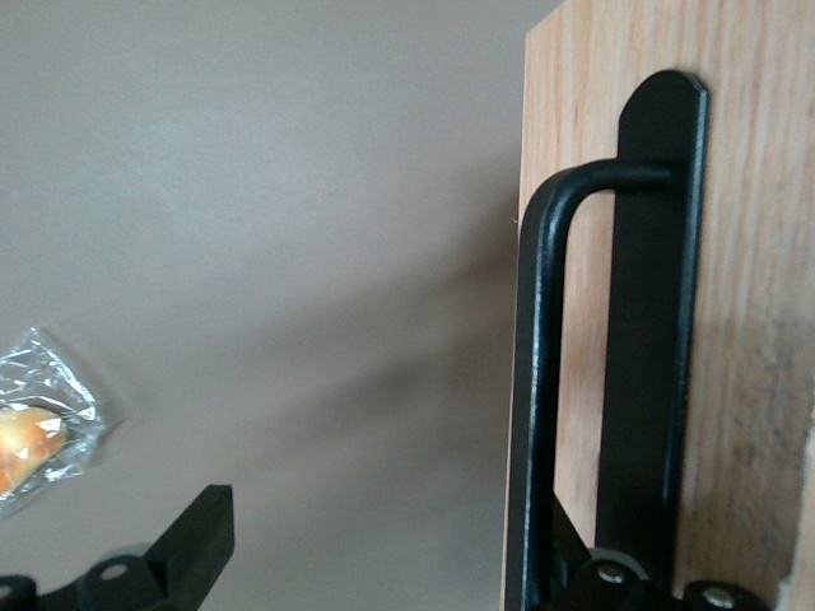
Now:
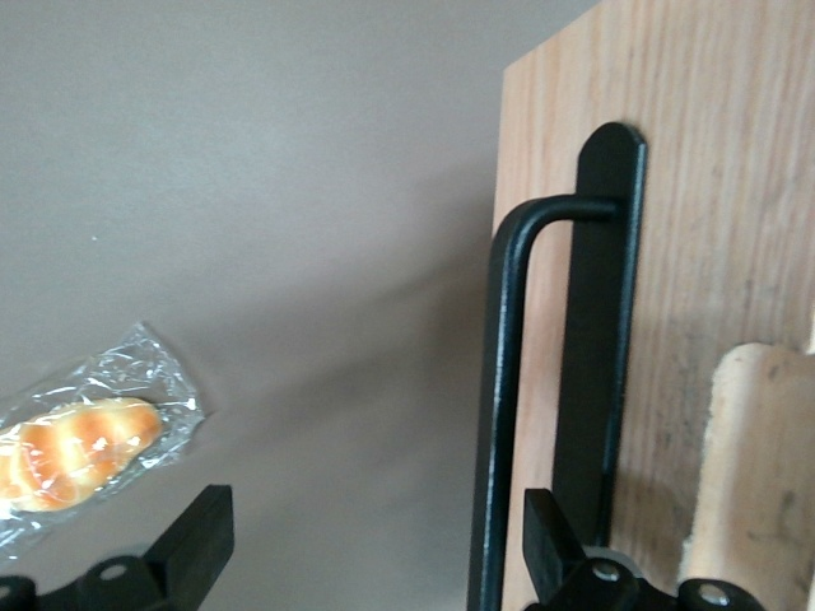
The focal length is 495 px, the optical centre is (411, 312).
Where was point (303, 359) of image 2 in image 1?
[218, 363]
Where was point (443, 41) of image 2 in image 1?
[352, 10]
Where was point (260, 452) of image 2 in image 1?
[177, 462]
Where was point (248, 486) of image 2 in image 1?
[167, 498]
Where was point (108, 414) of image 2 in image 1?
out of view
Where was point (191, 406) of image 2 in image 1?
[90, 416]
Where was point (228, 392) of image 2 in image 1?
[138, 399]
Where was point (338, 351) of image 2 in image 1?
[255, 354]
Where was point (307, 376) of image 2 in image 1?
[223, 380]
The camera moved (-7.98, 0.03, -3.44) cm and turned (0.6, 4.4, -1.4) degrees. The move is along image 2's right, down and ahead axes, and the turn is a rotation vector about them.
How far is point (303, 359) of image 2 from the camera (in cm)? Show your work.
In image 1: (218, 363)
Lens distortion: small
With the camera's turn undone = (218, 363) rotated by (-0.6, -4.4, 1.4) degrees = (171, 365)
Parallax in x = 171 − 303 = -132 px
Pixels from centre = 171 − 411 = -240 px
Depth = (focal length × move right − pixels from centre × move ahead) ÷ parallax = (495 × (-7.98) − (-240) × (-3.44)) ÷ (-132) = (-3950.1 − 825.6) ÷ (-132) = -4775.7 ÷ (-132) = 36.2 cm
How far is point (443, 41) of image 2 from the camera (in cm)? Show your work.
In image 1: (352, 10)
Lens distortion: small
With the camera's turn undone = (352, 10) rotated by (-0.6, -4.4, 1.4) degrees = (321, 12)
Parallax in x = 321 − 443 = -122 px
Pixels from centre = 321 − 411 = -90 px
Depth = (focal length × move right − pixels from centre × move ahead) ÷ parallax = (495 × (-7.98) − (-90) × (-3.44)) ÷ (-122) = (-3950.1 − 309.6) ÷ (-122) = -4259.7 ÷ (-122) = 34.9 cm
